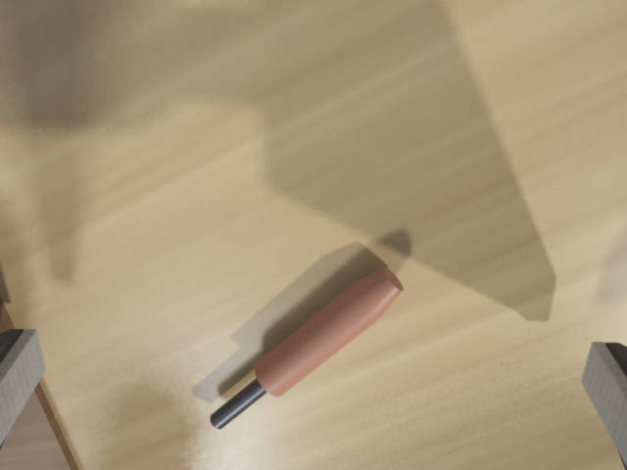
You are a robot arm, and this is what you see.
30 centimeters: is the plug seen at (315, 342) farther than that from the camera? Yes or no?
no
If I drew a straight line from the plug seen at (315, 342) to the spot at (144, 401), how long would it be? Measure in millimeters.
47 millimeters
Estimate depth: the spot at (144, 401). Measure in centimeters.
14.4 centimeters
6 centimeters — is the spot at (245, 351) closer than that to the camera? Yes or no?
no
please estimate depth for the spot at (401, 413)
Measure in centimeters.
14.4 centimeters
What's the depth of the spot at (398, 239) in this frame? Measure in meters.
0.124 meters
